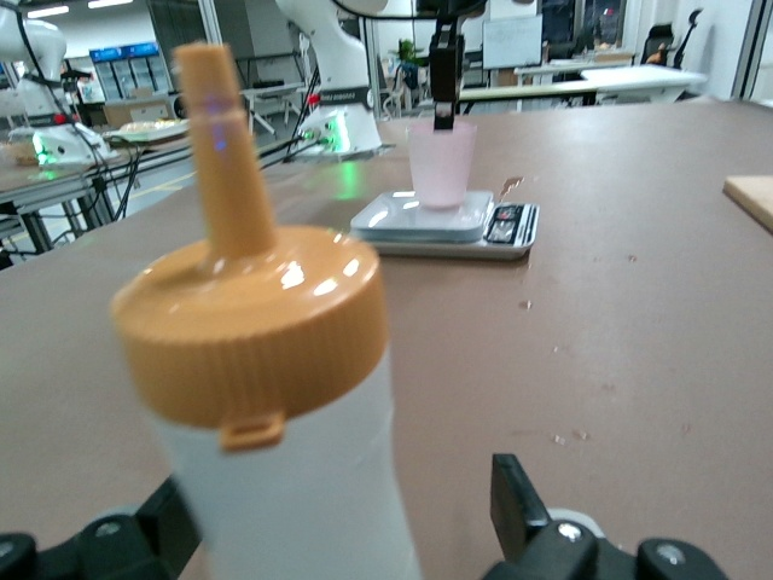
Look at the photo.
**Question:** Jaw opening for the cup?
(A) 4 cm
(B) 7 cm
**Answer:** (B) 7 cm

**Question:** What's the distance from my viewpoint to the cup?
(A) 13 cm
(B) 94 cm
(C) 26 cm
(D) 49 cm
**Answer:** (D) 49 cm

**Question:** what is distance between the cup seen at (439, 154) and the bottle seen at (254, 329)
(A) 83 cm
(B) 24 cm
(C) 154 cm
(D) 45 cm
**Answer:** (D) 45 cm

